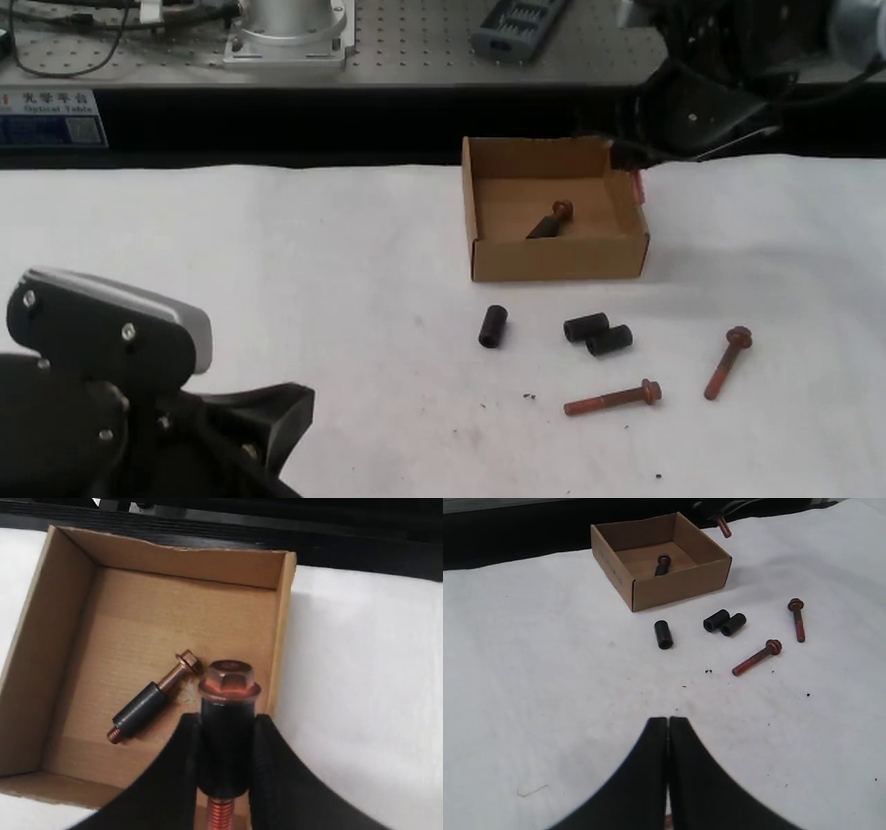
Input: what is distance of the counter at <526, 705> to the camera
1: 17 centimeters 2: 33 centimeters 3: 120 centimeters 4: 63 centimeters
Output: 2
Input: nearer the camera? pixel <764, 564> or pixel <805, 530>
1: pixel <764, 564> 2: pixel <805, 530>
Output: 1
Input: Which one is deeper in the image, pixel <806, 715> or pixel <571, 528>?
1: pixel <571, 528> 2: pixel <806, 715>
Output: 1
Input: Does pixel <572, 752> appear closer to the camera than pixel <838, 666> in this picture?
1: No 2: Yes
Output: 2
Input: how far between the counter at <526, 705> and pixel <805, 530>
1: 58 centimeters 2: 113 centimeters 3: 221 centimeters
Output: 1
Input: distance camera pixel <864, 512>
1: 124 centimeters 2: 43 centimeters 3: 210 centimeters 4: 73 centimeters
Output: 4
